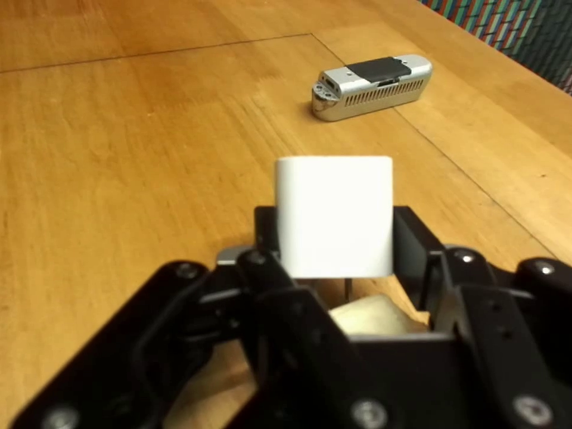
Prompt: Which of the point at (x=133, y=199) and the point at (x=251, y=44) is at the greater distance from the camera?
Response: the point at (x=251, y=44)

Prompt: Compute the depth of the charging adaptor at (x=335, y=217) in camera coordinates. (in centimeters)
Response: 15.1cm

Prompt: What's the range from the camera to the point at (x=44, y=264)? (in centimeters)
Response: 17.7cm

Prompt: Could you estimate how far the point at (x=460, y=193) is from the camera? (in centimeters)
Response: 24.1cm

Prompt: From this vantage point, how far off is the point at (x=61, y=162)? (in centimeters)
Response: 22.2cm

